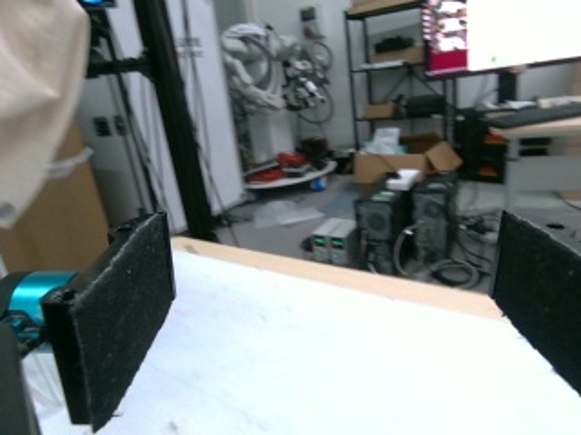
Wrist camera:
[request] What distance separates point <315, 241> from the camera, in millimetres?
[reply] 1935 millimetres
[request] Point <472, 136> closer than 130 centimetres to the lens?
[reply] no
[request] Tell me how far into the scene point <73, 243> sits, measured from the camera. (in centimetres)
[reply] 190.6 centimetres
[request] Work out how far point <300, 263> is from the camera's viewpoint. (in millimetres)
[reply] 598 millimetres
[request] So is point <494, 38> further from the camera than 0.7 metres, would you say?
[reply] yes
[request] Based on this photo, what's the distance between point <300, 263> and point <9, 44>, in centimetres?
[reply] 43.4 centimetres
